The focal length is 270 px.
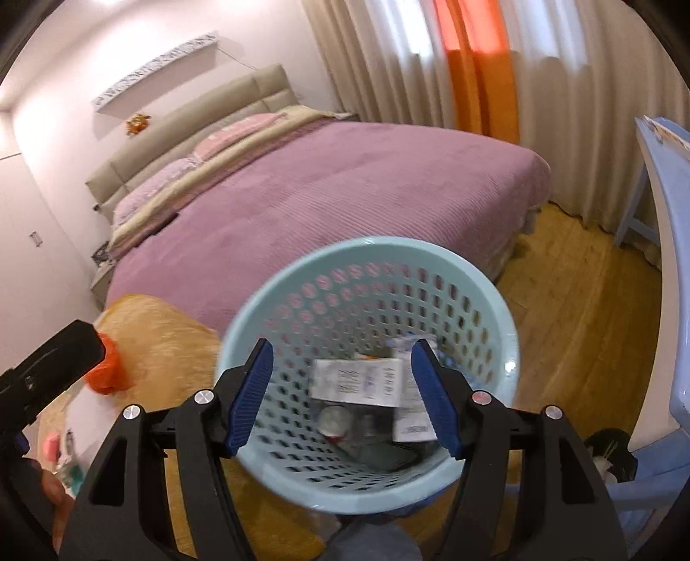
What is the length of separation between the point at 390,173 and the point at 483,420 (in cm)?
82.5

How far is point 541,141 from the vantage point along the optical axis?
104.2 centimetres

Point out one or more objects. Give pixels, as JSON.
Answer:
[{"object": "wooden floor", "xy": [582, 311]}, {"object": "blue stool", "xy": [638, 488]}]

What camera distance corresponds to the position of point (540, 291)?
898 mm

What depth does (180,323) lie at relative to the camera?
0.290 m

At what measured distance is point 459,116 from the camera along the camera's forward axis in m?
1.382

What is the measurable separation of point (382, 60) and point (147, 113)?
76.01 inches

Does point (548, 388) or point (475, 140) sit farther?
point (475, 140)

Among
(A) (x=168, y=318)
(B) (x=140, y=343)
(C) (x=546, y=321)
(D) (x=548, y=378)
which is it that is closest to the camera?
(B) (x=140, y=343)

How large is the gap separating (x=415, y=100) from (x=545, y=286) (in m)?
1.498

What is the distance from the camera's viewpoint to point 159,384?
0.664 ft

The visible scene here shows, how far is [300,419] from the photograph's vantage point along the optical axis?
301 millimetres

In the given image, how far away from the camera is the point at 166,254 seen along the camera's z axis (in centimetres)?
91.9

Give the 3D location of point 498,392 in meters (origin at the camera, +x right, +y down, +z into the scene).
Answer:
(0.107, 0.078, 0.151)

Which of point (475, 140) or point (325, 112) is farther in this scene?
point (325, 112)

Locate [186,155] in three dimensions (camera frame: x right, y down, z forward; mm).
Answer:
(-1212, -959, 1607)

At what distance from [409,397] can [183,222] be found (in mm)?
1282

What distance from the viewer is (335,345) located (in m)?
0.380
